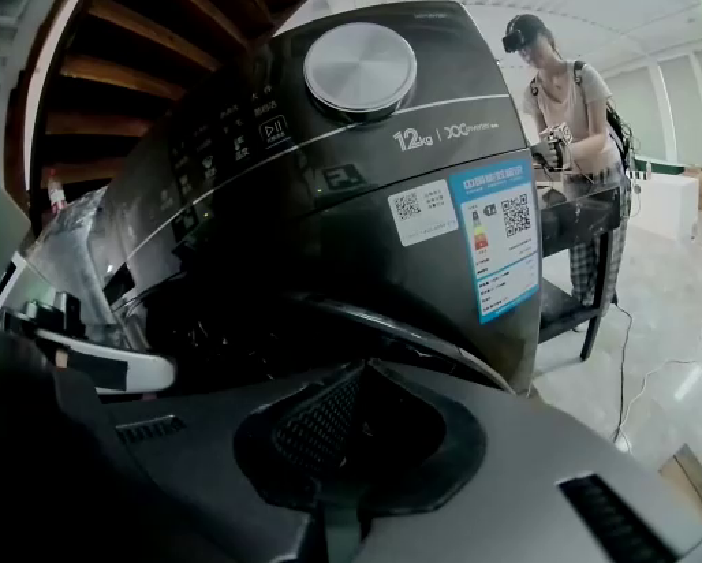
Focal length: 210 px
Q: Is the separation between the round knob at <359, 70> and the camera under 0.04 meters?
A: no
Q: From where this photo was taken, how far away is the spot at pixel <451, 256>? No need to be exact. Tell me briefly.
A: From the lens, the spot at pixel <451, 256> is about 0.12 meters away.
Q: Is the spot at pixel <463, 129> more in the foreground than the spot at pixel <525, 313>?
A: yes
Q: For this image, is the spot at pixel <518, 384> less than 0.1 meters away from the camera?
A: no
